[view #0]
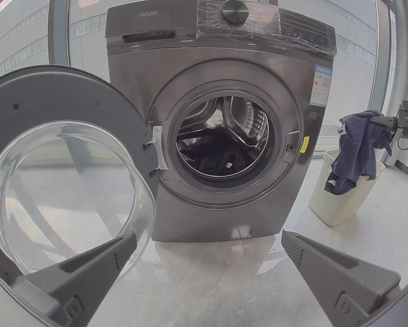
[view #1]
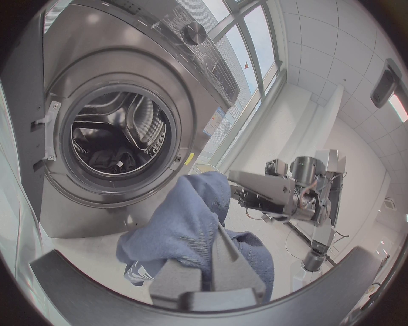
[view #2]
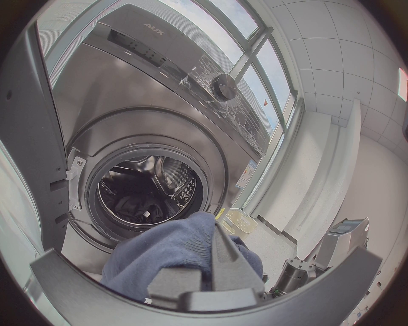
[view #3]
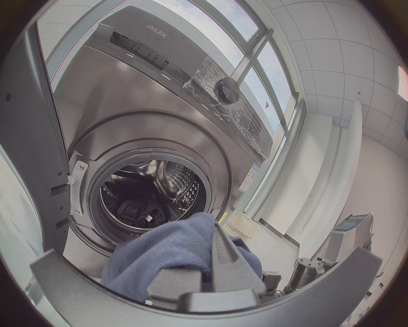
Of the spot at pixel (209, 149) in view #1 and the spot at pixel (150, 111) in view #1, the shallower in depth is the spot at pixel (150, 111) in view #1.
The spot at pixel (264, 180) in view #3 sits 191.8 cm from the camera.
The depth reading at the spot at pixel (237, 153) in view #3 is 29.8 cm.
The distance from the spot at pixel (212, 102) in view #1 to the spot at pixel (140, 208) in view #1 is 50.4 cm.
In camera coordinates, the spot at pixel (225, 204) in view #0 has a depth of 53.0 cm.
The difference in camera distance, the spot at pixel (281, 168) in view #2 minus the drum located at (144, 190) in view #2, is 142.9 cm.
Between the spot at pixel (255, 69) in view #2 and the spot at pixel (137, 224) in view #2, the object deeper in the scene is the spot at pixel (255, 69) in view #2.
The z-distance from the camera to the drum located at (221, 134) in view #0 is 70.0 cm.
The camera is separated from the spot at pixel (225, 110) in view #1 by 41.1 cm.
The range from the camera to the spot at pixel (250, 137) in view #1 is 214.5 cm.
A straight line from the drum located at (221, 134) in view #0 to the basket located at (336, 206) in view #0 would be 68.6 cm long.
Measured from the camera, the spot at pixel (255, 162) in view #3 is 36.1 cm away.
